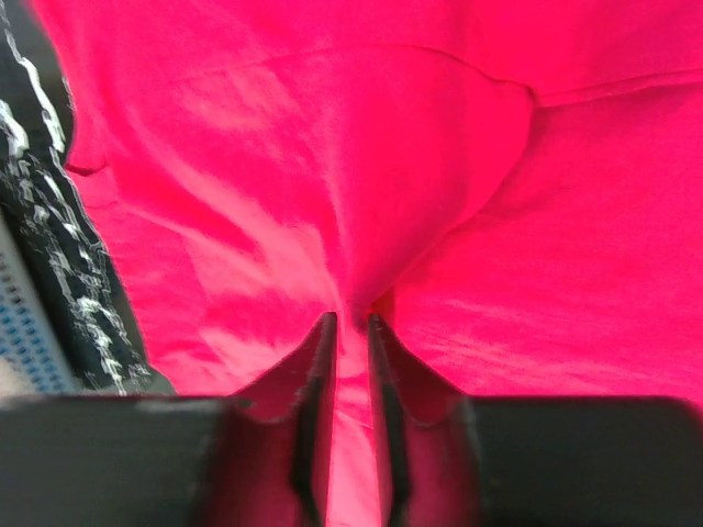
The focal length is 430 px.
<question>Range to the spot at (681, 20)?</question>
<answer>roughly 106 millimeters</answer>
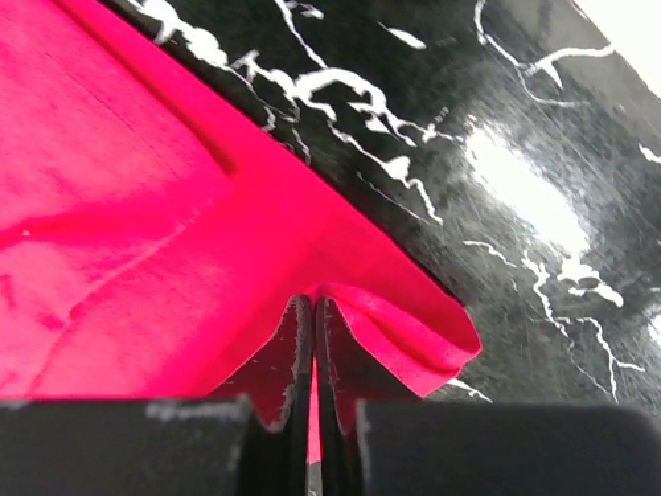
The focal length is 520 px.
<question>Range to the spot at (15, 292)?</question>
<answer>roughly 212 millimeters</answer>
